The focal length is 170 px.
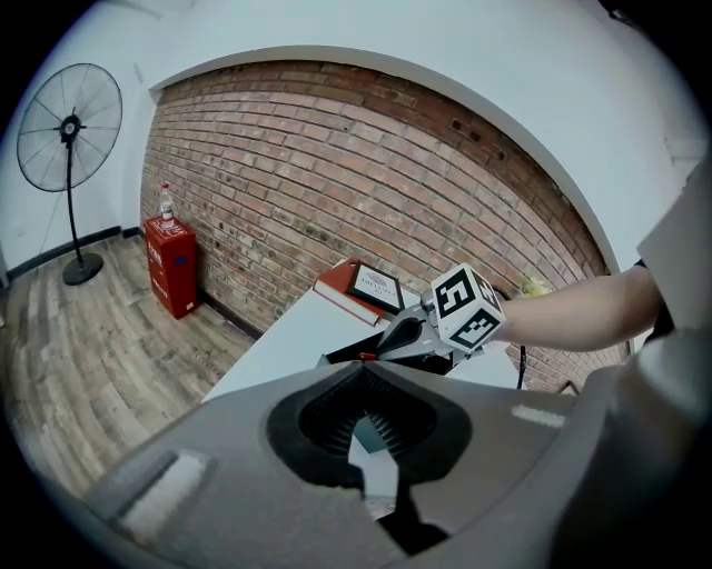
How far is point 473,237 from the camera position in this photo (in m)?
0.540

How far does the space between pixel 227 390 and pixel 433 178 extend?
0.725m

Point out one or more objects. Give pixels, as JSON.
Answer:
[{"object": "box", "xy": [340, 359]}]

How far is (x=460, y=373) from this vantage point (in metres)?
0.349

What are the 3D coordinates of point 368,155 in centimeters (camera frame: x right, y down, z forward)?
(3.8, -44.5, 50.7)

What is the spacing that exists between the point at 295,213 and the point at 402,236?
43.2cm

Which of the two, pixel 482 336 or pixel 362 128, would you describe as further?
pixel 362 128

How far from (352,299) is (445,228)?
1.447 ft

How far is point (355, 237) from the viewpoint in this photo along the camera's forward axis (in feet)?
2.054

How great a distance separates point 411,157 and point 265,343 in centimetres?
66.4

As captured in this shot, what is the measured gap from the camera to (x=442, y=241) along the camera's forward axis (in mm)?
571

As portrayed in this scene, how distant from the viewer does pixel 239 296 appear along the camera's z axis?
87.8 cm

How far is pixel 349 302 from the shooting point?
1.218 feet

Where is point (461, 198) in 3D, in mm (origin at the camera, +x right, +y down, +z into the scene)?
(362, -293, 502)

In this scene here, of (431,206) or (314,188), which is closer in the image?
(431,206)

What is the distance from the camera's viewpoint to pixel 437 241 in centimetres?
57.4

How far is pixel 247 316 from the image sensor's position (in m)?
0.926

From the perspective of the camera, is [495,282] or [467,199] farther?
[495,282]
